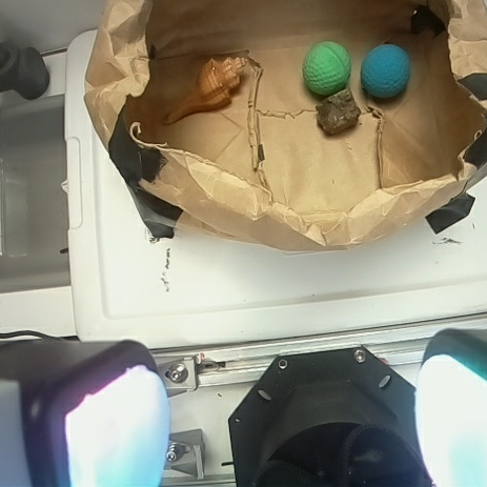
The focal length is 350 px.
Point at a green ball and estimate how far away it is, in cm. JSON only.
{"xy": [326, 67], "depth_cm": 27.8}
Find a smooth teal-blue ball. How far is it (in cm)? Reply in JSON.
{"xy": [387, 70], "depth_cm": 27.8}
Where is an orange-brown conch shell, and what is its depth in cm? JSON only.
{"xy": [210, 85], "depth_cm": 28.0}
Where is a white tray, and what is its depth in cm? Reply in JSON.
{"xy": [308, 287], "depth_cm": 29.9}
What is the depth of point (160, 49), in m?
0.299
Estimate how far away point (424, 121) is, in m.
0.295
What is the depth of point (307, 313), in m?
0.297
